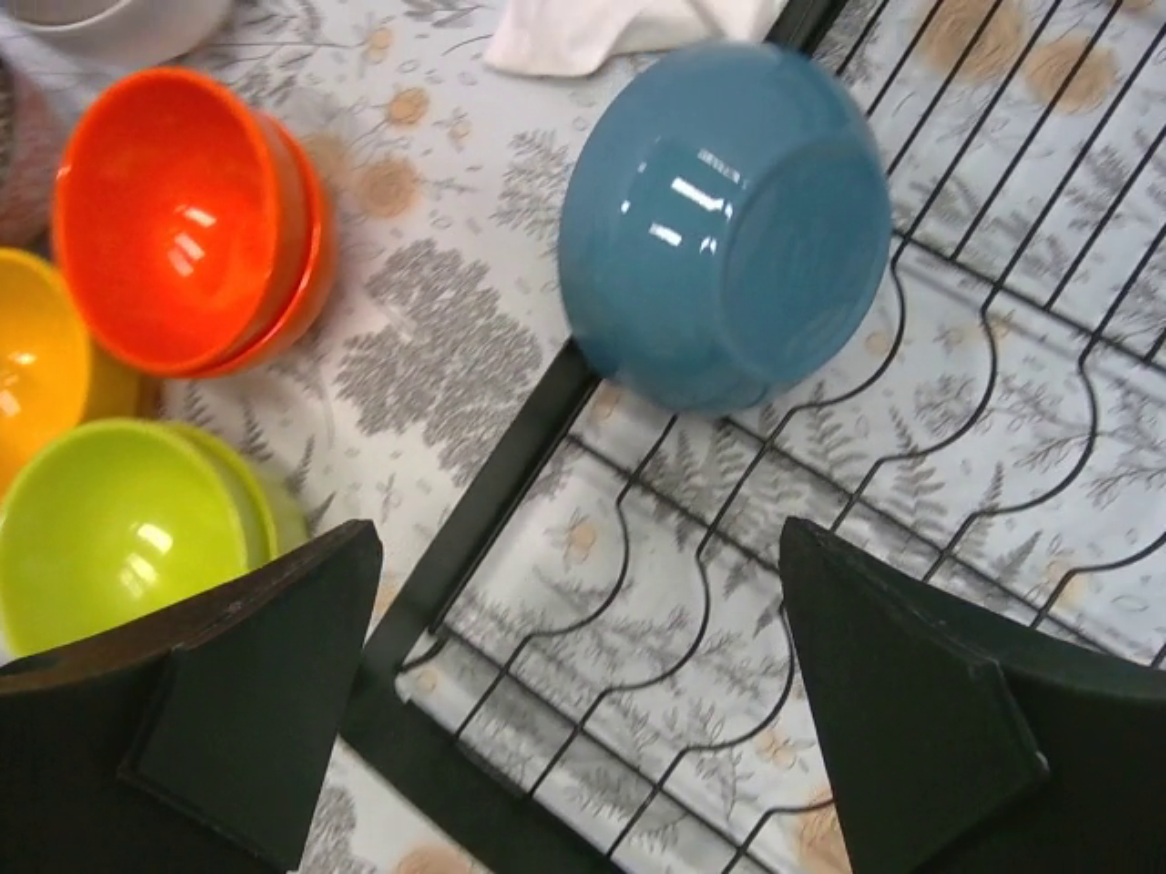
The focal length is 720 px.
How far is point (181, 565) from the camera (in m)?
0.297
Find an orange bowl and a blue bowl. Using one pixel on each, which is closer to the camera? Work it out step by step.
Orange bowl: at (179, 210), depth ≈ 29.7 cm
Blue bowl: at (726, 226), depth ≈ 18.6 cm
Comparison: 18.6 < 29.7
Closer to the camera: blue bowl
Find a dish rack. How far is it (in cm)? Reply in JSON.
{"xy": [580, 692], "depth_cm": 29.1}
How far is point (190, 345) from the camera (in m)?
0.283
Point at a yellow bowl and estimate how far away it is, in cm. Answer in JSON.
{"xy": [62, 383], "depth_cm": 32.3}
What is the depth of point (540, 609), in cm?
29.7
